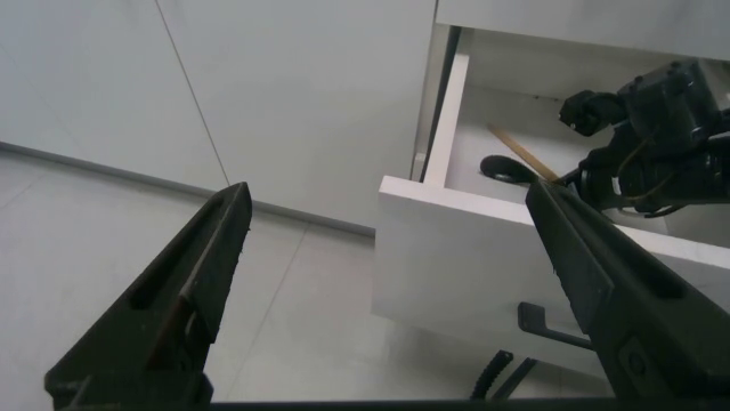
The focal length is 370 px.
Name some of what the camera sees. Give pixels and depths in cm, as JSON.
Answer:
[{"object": "chopsticks", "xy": [525, 154], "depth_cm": 56.0}]

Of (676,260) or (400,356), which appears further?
(400,356)

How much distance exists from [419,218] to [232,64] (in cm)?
45.1

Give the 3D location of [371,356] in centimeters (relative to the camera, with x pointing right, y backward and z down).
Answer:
(1.5, -71.9, 28.0)

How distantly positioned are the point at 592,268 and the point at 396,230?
20.4 centimetres

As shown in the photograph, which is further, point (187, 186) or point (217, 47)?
point (187, 186)

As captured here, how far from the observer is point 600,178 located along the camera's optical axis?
1.267 feet

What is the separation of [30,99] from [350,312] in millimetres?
793

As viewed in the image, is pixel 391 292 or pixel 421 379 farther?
pixel 421 379

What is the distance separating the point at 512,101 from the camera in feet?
2.140

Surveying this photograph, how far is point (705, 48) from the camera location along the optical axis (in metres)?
0.396

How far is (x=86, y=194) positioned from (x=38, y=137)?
0.161 meters

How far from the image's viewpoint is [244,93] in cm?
61.1

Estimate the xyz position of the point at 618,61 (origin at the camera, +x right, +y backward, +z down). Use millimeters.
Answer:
(401, -577, -236)

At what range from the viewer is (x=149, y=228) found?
34.80 inches

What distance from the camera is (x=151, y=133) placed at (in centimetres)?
74.7

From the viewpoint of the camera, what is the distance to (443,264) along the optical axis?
31.2 centimetres

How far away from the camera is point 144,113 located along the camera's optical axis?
0.709 meters
